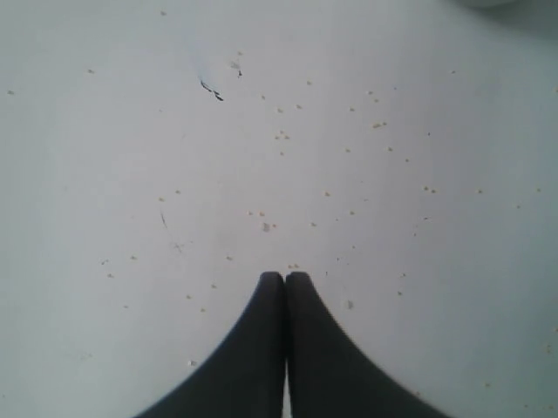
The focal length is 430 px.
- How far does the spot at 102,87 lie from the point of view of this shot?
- approximately 21.3 centimeters
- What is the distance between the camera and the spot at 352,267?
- approximately 22.7 centimeters
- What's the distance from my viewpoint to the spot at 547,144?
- approximately 23.4 centimeters
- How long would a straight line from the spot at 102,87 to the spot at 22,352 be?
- approximately 13.6 centimeters
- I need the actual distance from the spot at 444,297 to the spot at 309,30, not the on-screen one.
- approximately 15.8 centimeters
